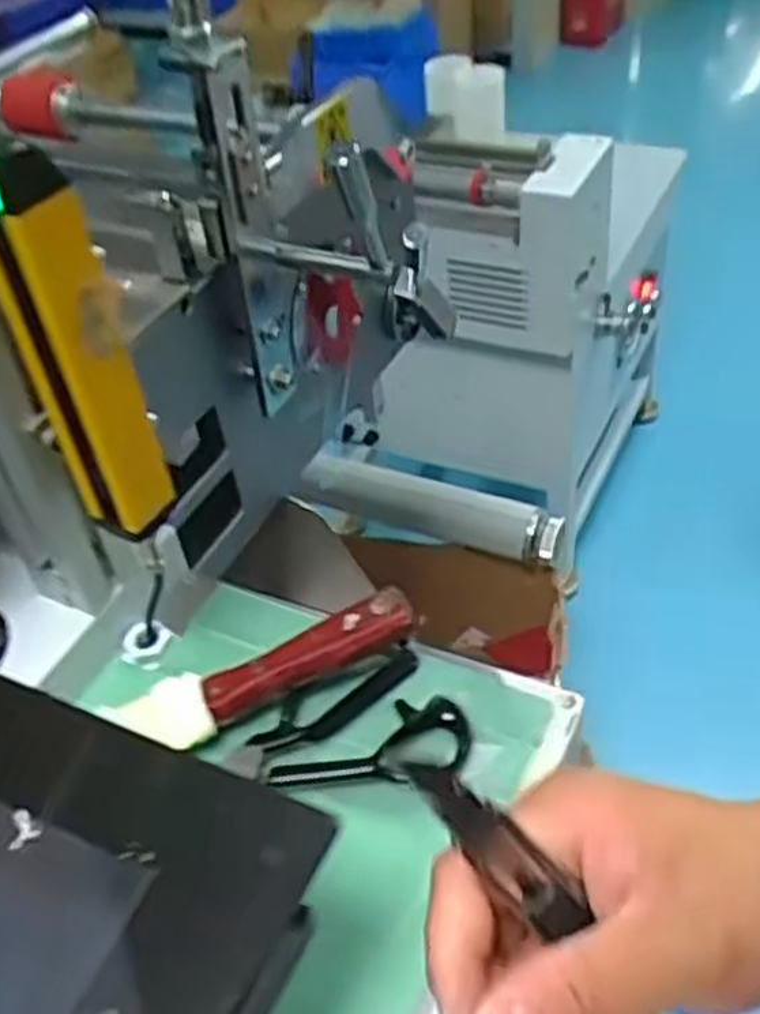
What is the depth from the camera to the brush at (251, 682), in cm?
50.0
